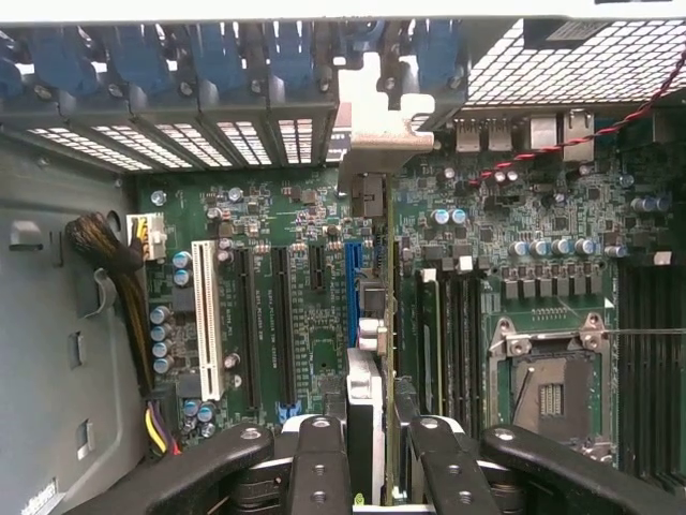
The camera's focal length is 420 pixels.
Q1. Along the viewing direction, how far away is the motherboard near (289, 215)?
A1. 23.6 cm

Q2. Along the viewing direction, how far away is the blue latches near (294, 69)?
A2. 11.8 cm

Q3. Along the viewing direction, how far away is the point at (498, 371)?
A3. 24.8 cm

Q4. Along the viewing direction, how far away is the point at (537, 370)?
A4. 24.9 cm

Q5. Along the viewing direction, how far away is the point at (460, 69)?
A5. 12.9 cm

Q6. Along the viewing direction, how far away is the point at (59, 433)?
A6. 16.0 cm

